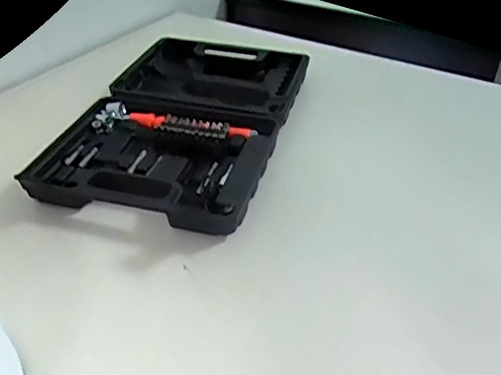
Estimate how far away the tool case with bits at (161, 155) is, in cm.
55.6
